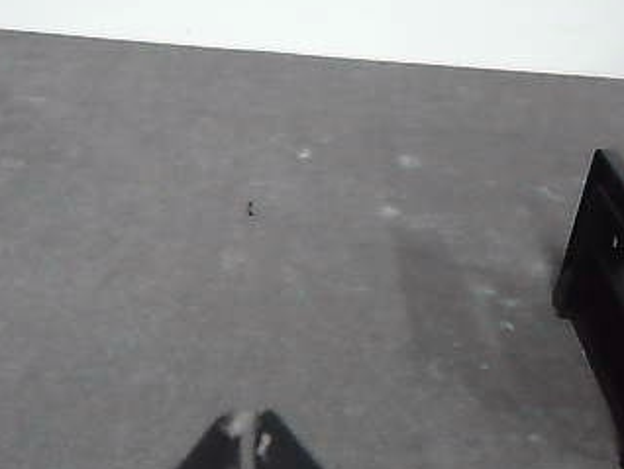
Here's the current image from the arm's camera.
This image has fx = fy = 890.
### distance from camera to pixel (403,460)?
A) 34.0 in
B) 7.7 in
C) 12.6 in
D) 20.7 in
C

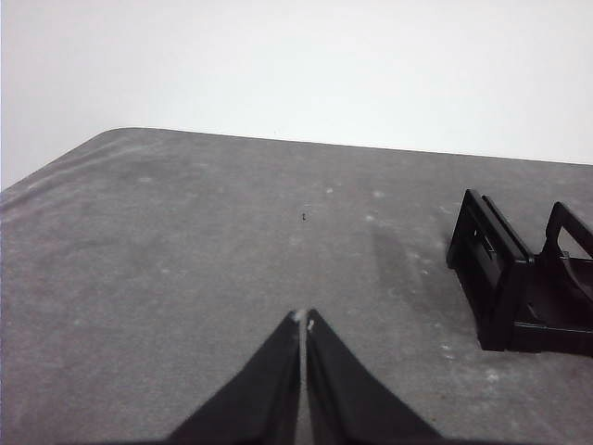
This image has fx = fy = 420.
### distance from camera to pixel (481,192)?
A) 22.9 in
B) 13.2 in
A

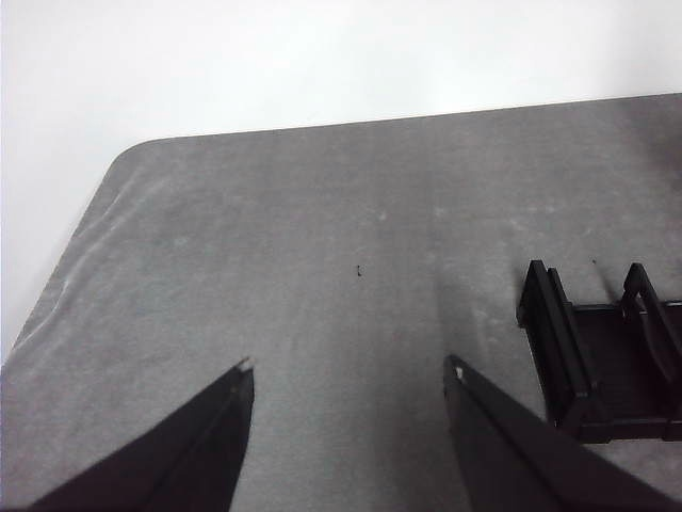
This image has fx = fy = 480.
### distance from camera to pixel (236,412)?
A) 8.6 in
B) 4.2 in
B

